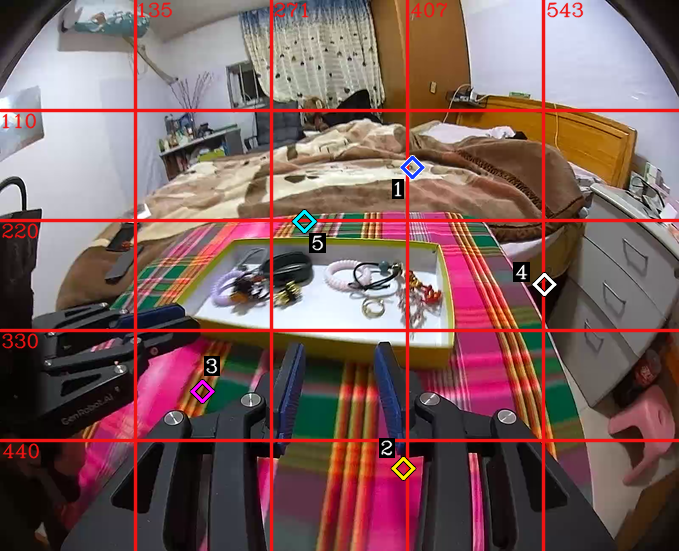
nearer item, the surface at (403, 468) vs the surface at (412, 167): the surface at (403, 468)
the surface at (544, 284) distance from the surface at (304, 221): 0.836 m
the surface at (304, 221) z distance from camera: 0.446 m
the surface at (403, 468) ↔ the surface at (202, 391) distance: 0.178 m
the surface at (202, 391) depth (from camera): 0.198 m
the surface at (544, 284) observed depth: 0.708 m
